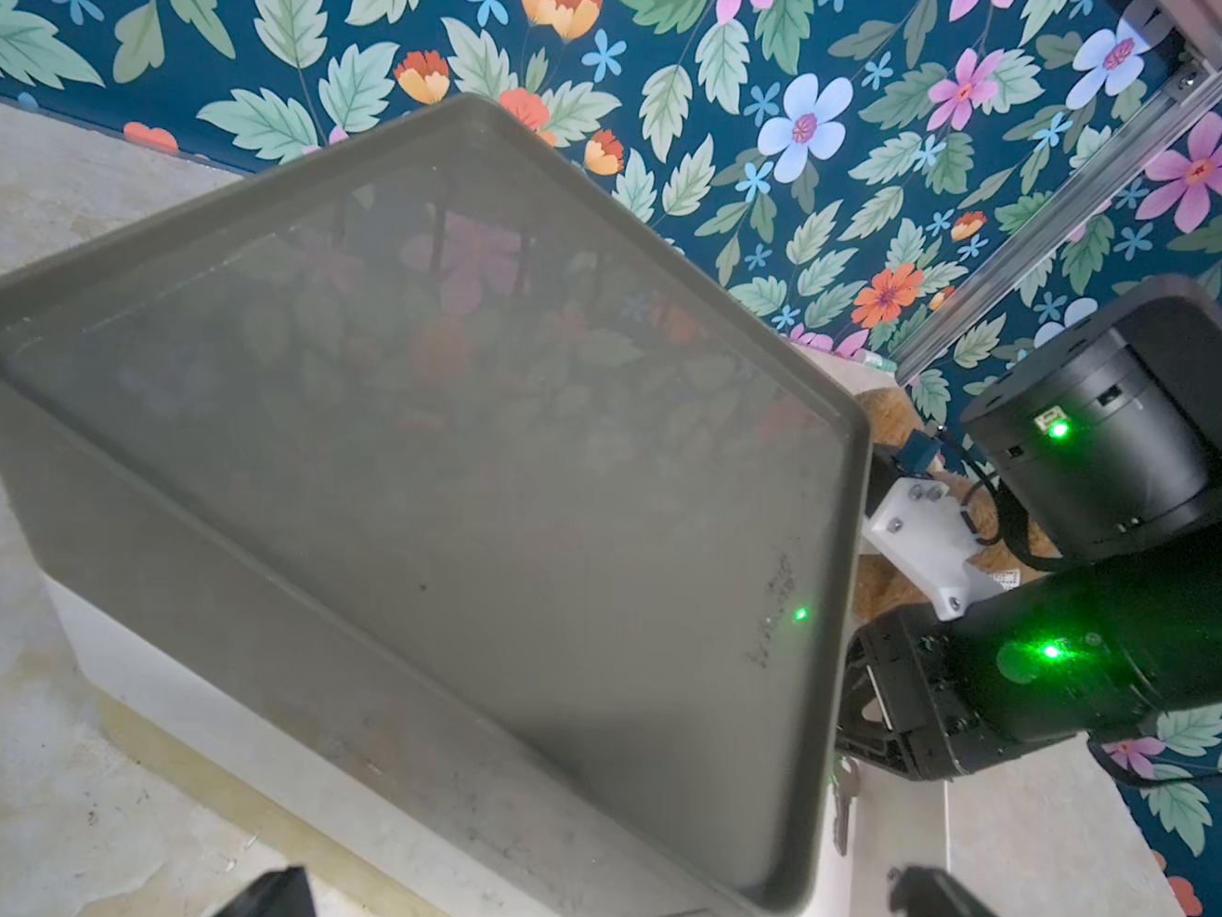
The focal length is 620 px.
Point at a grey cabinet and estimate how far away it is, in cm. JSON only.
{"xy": [428, 451], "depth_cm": 15.4}
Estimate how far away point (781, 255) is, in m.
0.688
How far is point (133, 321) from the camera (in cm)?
13.3
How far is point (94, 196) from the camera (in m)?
0.396
